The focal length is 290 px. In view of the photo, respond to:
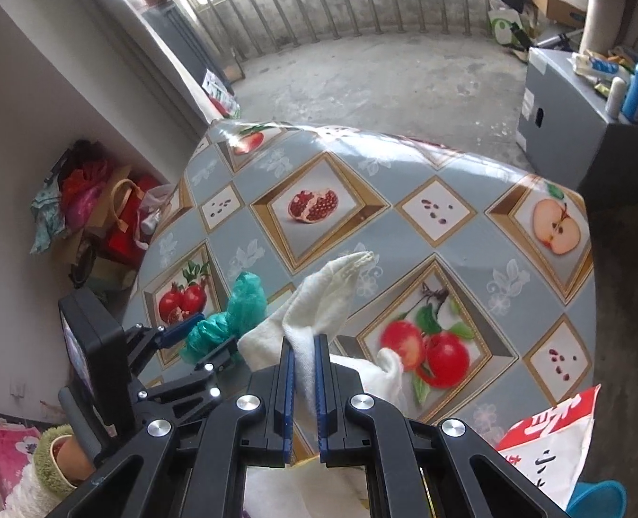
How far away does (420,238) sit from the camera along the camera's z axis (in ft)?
0.95

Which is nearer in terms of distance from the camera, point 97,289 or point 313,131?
point 313,131

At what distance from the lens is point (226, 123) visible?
0.52 m

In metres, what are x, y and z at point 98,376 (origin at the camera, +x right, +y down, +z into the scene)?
(-0.119, 0.061, 0.114)

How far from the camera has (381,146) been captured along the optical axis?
0.36 m

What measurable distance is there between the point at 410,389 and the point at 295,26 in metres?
2.20

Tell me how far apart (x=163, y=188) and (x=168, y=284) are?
850 mm

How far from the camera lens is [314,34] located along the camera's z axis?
1602 millimetres

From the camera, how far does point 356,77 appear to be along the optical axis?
1.26m

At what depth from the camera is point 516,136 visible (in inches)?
32.19

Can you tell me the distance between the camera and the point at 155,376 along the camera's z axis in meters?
0.31

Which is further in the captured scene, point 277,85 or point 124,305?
point 277,85

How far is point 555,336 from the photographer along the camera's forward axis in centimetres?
20.3

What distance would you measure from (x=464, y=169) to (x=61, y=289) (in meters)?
1.57

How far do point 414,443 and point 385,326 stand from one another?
20.7cm

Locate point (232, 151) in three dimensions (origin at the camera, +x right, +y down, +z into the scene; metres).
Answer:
(-0.145, -0.183, 0.456)

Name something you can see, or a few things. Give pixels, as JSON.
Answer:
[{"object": "white cloth glove", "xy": [324, 295]}, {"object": "sleeve", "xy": [16, 494]}]

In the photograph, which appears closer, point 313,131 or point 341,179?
point 341,179
